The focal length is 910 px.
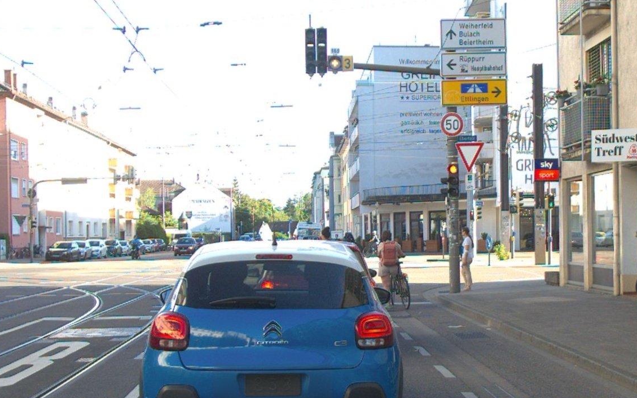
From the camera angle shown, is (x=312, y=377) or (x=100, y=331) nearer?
(x=312, y=377)

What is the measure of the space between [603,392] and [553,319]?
6.16 meters

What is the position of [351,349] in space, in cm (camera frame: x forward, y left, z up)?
(560, -20, -88)

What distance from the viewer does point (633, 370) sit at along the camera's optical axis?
923cm

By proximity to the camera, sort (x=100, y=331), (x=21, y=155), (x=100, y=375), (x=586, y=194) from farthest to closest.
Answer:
(x=21, y=155) → (x=586, y=194) → (x=100, y=331) → (x=100, y=375)

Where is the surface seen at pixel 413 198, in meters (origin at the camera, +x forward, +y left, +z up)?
(67.15, -7.08, 0.01)

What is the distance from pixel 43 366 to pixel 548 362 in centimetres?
607

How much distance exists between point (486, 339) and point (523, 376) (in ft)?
11.7

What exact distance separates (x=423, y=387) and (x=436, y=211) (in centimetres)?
6094

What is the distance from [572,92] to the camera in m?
22.0

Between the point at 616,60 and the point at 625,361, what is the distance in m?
10.4

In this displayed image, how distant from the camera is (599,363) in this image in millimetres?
10024

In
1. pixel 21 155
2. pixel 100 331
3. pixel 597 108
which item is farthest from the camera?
pixel 21 155

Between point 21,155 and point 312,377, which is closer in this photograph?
point 312,377

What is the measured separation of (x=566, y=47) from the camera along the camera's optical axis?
2256 centimetres

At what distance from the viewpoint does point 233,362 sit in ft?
18.1

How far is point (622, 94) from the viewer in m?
18.6

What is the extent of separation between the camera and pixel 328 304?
18.6 feet

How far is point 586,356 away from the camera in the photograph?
10411mm

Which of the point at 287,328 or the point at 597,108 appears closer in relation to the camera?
the point at 287,328

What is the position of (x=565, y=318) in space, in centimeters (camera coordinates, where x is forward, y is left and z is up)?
(1466, -404, -187)

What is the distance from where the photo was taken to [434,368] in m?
10.7

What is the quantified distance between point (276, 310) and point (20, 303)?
57.8 feet
